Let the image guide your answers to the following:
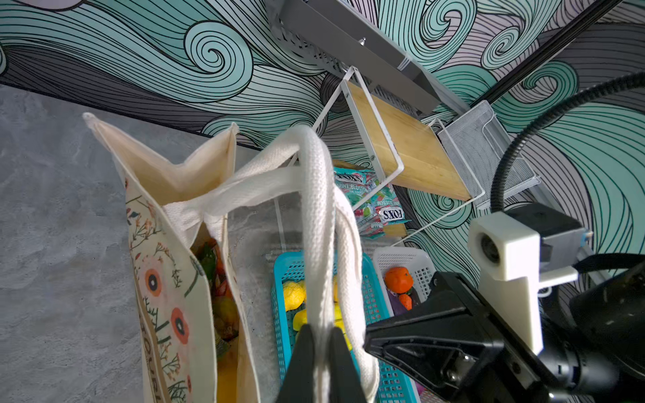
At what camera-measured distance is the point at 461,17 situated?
522 mm

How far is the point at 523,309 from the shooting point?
14.6cm

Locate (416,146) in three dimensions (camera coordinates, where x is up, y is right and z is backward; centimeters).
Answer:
(11.0, 19.2, -44.1)

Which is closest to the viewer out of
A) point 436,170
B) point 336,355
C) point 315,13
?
point 336,355

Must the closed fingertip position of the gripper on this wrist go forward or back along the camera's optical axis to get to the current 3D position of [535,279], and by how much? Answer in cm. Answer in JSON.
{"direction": "forward", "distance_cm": 4.0}

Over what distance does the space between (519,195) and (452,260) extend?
278 mm

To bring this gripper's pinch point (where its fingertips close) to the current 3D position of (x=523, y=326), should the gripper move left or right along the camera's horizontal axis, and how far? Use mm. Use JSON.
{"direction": "right", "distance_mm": 140}

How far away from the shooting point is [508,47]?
0.618 metres

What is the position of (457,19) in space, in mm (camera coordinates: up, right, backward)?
(406, 325, -524)

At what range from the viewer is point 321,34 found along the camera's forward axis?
0.336 meters

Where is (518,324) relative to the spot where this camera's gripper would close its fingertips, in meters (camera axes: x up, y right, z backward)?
(-0.025, 0.140, -0.061)

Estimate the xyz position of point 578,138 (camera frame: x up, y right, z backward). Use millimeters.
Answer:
(169, 691, -595)

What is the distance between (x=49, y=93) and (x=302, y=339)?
701mm

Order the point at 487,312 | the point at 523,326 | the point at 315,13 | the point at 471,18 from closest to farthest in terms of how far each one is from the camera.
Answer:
the point at 523,326
the point at 487,312
the point at 315,13
the point at 471,18

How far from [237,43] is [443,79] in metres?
0.569

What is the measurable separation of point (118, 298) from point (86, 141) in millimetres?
298

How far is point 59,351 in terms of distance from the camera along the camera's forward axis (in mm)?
298

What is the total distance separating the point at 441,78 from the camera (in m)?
0.654

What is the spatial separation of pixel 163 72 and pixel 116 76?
0.089 metres

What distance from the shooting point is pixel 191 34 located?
0.438m

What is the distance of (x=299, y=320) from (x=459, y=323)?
33.4cm

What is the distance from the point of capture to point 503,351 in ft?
0.512

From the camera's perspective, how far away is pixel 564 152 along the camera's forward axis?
0.614 m

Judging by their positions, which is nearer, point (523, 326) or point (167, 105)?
point (523, 326)

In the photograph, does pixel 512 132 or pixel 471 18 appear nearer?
pixel 471 18

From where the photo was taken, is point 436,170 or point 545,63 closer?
point 436,170

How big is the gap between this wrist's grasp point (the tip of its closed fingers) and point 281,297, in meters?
0.315
